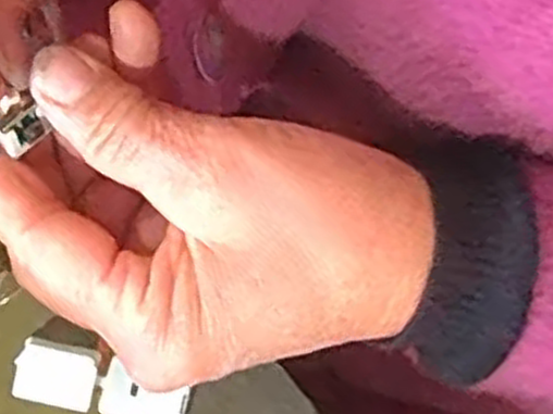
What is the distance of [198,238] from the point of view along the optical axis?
8.48 inches

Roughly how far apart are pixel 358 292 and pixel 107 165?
72mm

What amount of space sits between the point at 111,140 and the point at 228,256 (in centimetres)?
4.4

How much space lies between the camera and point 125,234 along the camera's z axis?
0.837 feet

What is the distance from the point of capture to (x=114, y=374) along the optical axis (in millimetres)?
276

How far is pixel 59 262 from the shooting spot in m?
0.218

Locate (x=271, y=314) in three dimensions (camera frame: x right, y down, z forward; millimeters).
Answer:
(-2, 26, 214)

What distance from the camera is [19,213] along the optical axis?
0.223 meters

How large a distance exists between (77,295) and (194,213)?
3.7 centimetres

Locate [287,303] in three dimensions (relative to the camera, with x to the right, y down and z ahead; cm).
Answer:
(0.2, 2.3, 21.3)

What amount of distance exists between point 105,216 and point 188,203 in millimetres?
51

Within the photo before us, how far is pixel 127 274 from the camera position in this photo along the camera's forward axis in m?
0.217

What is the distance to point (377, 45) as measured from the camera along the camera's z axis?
258 millimetres

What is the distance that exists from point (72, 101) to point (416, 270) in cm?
9.6

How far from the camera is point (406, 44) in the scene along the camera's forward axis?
24.7cm

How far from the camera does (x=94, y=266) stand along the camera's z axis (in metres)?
0.217

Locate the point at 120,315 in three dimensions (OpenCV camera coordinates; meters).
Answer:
(-0.039, 0.027, 0.214)
